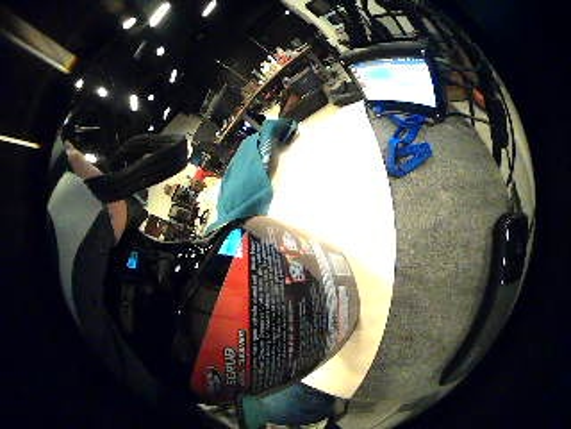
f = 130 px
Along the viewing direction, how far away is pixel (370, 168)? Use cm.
14 cm

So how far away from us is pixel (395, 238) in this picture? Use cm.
10 cm

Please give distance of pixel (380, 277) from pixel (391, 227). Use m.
0.05 m

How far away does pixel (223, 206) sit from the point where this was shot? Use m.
0.33 m

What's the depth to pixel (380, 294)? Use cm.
9 cm

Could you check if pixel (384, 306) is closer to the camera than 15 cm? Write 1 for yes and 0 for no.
1

